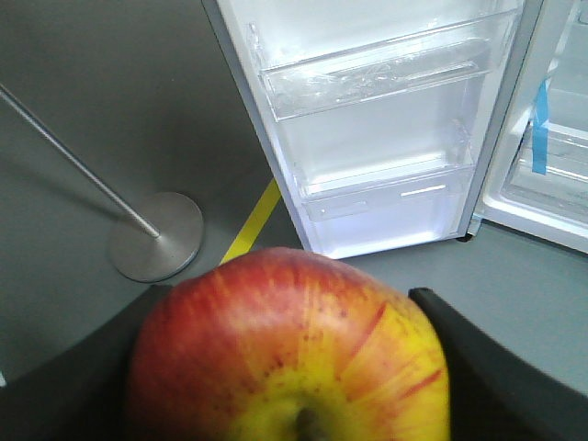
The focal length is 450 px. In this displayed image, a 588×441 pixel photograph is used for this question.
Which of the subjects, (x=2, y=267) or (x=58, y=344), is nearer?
(x=58, y=344)

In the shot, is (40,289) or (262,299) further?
(40,289)

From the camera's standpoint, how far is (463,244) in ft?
3.726

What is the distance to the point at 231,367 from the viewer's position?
0.271 feet

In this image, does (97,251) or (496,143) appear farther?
(97,251)

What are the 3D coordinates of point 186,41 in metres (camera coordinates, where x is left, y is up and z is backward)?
(0.409, 0.625, -1.753)

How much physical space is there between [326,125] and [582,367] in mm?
772

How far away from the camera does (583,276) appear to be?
1044 mm

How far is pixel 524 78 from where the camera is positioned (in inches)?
26.54

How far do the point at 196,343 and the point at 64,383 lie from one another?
0.072 ft

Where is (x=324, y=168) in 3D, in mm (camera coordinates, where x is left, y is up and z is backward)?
(-54, 61, -776)

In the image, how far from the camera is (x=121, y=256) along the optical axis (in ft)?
4.233

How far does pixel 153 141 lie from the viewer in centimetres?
152.7

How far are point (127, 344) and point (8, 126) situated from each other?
6.405ft

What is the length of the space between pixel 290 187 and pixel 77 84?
1.358 meters

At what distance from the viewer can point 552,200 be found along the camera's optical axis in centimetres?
101.0

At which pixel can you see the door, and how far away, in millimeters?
(367,129), 701 millimeters

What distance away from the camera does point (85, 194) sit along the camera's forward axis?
1469 mm
